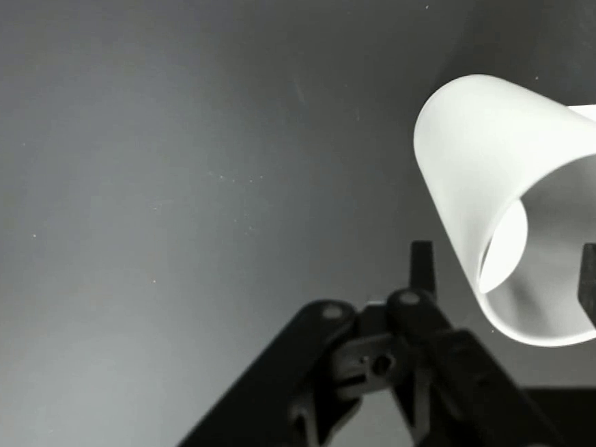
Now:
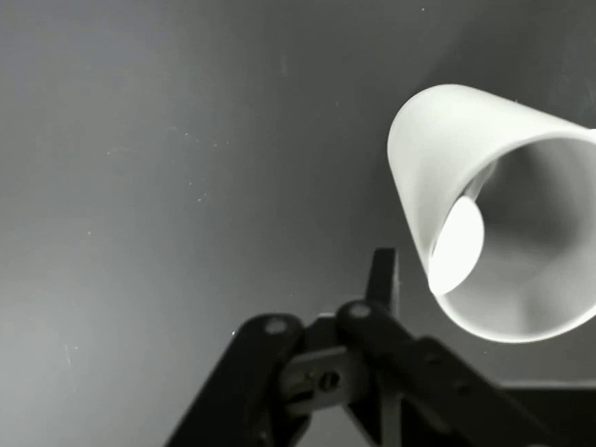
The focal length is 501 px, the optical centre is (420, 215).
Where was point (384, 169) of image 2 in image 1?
[412, 164]
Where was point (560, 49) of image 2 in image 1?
[576, 14]
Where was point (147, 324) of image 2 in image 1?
[217, 344]
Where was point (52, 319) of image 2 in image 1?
[132, 353]
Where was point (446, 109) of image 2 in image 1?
[467, 113]
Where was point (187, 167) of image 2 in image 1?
[224, 200]
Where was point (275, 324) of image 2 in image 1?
on the gripper
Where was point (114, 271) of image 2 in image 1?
[177, 304]
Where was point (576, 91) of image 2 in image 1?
out of view
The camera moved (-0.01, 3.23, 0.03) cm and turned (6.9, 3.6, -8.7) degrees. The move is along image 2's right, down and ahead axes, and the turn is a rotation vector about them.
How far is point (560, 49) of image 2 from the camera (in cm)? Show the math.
In image 1: (576, 14)
Lens distortion: small
Without the rotation = (576, 14) rotated by (-6.9, -3.6, 8.7) degrees = (560, 106)
Shift in y = 106 − 49 = 57 px
Pixels from centre = 106 − 215 = -109 px
Depth = (focal length × move down − pixels from centre × move ahead) / shift = (501 × 3.23 − (-109) × 0.03) / 57 = (1618.23 − (-3.27)) / 57 = 1621.5 / 57 = 28.4 cm
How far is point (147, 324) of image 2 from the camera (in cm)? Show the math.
In image 1: (217, 344)
Lens distortion: small
Without the rotation = (217, 344) rotated by (-6.9, -3.6, 8.7) degrees = (148, 378)
Shift in y = 378 − 324 = 54 px
Pixels from centre = 378 − 215 = 163 px
Depth = (focal length × move down − pixels from centre × move ahead) / shift = (501 × 3.23 − 163 × 0.03) / 54 = (1618.23 − 4.89) / 54 = 1613.34 / 54 = 29.9 cm
